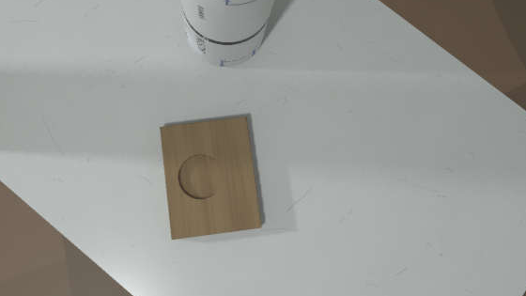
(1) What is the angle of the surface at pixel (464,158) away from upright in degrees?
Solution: 90
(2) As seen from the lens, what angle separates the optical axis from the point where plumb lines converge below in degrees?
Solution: 8
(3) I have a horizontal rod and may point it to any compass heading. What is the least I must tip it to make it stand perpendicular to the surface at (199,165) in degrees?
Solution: 90
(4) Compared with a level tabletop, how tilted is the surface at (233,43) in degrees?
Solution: 90
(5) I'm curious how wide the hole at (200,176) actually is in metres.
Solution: 0.03
